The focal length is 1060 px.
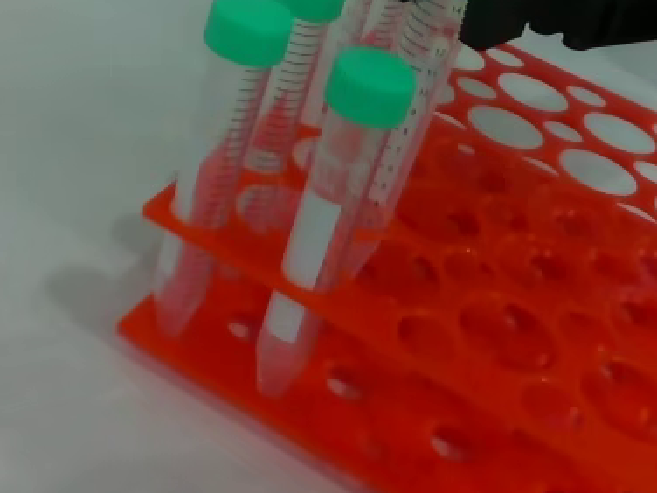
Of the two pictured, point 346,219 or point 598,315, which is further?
point 598,315

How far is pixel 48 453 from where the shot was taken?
0.927 ft

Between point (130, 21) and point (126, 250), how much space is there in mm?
154

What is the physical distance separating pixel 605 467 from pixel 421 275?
0.264ft

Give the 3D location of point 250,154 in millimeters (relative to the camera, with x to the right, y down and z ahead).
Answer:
(-23, -27, 309)

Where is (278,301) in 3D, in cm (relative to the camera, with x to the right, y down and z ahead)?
(-1.3, 1.5, 28.7)

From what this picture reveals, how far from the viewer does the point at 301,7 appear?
0.281 metres

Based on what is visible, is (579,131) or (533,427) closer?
(533,427)

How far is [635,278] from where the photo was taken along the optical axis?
35.6 centimetres

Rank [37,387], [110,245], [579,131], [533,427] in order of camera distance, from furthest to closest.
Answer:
[579,131] > [110,245] > [37,387] > [533,427]

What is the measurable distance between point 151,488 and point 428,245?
107 millimetres

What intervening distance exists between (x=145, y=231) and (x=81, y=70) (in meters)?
0.098

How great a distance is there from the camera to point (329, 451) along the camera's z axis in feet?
0.987

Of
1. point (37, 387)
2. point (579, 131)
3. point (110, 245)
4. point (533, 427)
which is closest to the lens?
point (533, 427)

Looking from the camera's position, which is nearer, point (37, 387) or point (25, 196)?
point (37, 387)

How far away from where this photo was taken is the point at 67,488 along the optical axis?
276 millimetres

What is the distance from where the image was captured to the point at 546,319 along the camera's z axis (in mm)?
311

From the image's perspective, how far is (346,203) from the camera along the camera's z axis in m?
0.266

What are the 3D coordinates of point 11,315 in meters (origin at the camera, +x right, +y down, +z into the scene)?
(-0.094, 0.020, 0.315)

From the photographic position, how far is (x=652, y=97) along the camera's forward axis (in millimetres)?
561

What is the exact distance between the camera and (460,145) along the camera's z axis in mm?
392

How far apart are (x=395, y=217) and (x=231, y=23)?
111mm

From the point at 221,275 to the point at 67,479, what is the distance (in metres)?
0.080
